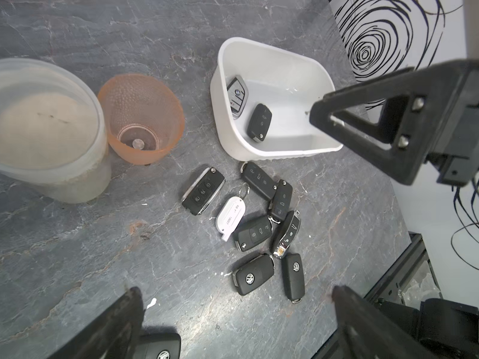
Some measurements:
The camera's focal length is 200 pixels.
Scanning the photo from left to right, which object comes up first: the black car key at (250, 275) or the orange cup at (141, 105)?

the orange cup

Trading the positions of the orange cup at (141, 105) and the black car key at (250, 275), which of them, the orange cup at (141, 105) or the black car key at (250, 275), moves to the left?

the black car key

